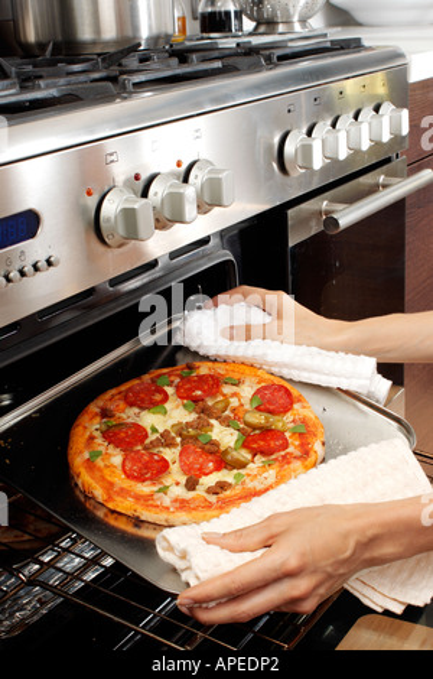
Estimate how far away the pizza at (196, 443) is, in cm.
97.6
